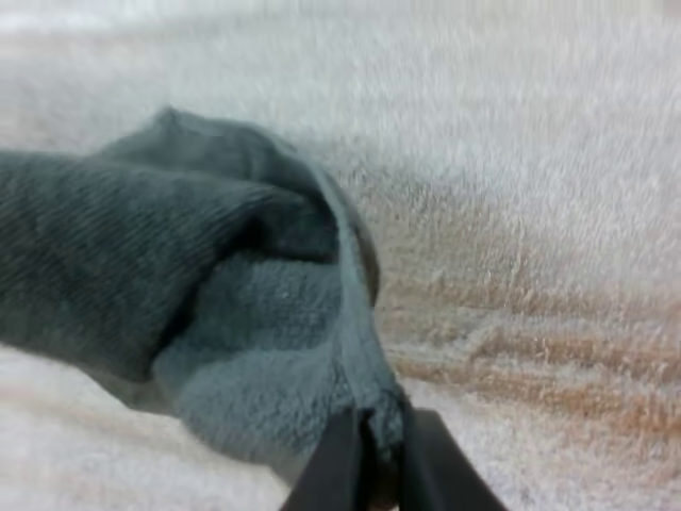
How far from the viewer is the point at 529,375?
327 millimetres

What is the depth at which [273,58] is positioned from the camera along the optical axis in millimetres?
419

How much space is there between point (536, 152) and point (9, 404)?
14.32 inches

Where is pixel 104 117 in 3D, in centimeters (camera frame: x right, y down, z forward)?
(-16.7, -10.2, 44.8)

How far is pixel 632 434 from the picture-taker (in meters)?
0.31

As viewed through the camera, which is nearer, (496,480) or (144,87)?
(496,480)

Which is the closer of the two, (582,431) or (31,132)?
(582,431)

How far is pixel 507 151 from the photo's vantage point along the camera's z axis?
355 millimetres

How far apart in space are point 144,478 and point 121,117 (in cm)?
23.6

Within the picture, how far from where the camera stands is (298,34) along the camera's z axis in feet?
1.37

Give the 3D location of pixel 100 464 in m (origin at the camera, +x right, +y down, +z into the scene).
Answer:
(-0.149, 0.120, 0.394)

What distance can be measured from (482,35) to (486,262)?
0.436 ft

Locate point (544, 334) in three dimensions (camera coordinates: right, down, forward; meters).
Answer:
(0.099, 0.035, 0.329)

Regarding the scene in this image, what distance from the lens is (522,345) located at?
33.1 centimetres

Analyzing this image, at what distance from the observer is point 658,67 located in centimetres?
33.7

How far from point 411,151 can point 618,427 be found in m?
0.18

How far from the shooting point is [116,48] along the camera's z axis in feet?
1.51

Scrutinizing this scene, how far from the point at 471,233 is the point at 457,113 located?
71mm

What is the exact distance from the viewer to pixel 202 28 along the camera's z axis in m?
0.44

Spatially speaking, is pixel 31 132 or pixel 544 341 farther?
pixel 31 132

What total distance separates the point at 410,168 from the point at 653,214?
0.13 metres
